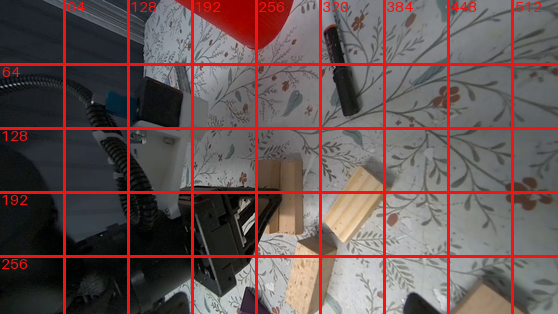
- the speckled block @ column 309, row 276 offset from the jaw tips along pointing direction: 3.0 inches
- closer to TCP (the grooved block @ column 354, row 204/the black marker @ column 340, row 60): the grooved block
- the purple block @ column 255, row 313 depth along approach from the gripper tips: 4.0 inches
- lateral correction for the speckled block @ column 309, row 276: right
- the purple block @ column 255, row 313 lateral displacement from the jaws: left: 1.9 inches
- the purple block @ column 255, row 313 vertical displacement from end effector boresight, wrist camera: down: 6.4 inches
